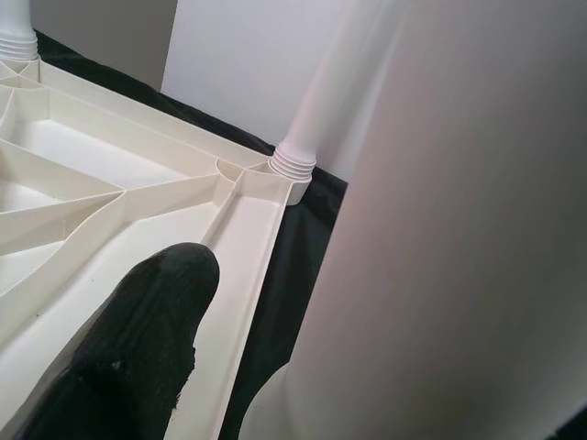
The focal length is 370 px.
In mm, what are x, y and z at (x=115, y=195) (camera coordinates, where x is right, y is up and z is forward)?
(-123, 13, 256)

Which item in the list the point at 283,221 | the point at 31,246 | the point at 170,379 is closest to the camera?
the point at 170,379

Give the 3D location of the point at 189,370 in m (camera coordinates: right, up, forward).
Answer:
(-0.021, -0.032, 0.075)

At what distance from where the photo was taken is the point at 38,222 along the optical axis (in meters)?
0.21

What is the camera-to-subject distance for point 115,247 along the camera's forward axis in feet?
0.78

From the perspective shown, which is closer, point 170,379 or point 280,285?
point 170,379

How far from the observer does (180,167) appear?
1.179ft

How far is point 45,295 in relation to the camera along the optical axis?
0.18 metres

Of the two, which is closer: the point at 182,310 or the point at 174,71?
the point at 182,310

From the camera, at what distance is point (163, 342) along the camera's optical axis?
0.07 meters

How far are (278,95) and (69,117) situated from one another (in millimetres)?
218

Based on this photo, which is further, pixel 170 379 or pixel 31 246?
pixel 31 246

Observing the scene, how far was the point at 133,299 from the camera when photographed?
69 millimetres

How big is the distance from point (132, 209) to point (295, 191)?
18.5cm

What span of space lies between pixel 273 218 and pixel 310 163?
0.10m

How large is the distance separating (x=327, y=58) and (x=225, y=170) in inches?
6.57

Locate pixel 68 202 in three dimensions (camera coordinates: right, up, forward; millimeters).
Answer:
(-142, 8, 233)

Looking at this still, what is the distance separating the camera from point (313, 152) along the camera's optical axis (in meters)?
0.43

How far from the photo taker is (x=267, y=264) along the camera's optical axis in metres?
0.29

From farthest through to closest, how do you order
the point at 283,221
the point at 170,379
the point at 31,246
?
the point at 283,221, the point at 31,246, the point at 170,379

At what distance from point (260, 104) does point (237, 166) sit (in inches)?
4.55

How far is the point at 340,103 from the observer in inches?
16.17

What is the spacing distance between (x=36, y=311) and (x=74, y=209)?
0.255 feet
